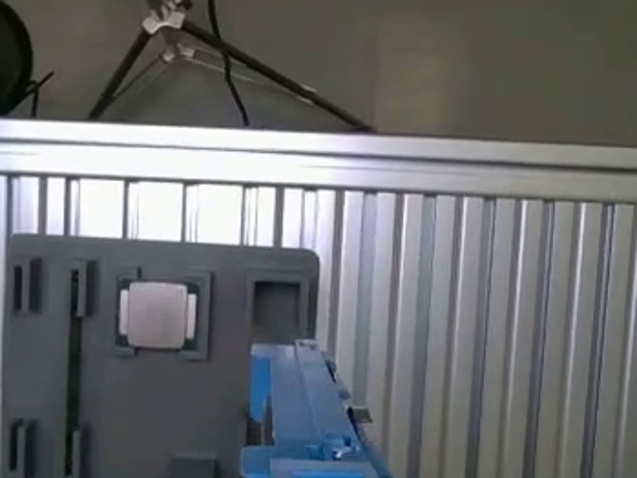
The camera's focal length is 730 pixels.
lens-to-point at [448, 387] distance: 0.492m
depth reading for the bench at [575, 382]: 0.501m
the point at [466, 362] or the point at [349, 99] farther away: The point at [349, 99]
closest between the grey holder at [128, 418] and the point at [316, 17]: The grey holder at [128, 418]
sensor-to-point at [563, 176] distance: 0.503m
the point at [499, 261] observed depth: 0.500m
